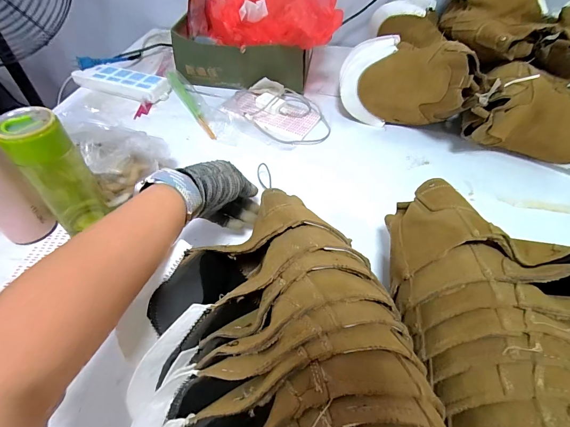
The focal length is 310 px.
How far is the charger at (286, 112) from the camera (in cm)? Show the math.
Edge pixels: (244, 117), (325, 118)
Real size ≈ 18.0 cm
Apparent size = √((325 − 244)² + (118 − 117)²) = 81 px
Depth = focal length × real size ÷ apparent size = 310 × 18.0 ÷ 81 = 68.9 cm
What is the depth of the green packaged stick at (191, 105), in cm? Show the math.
Edge pixels: (168, 72), (216, 138)
Real size ≈ 19.0 cm
Apparent size = √((216 − 168)² + (138 − 72)²) = 82 px
Depth = focal length × real size ÷ apparent size = 310 × 19.0 ÷ 82 = 71.8 cm
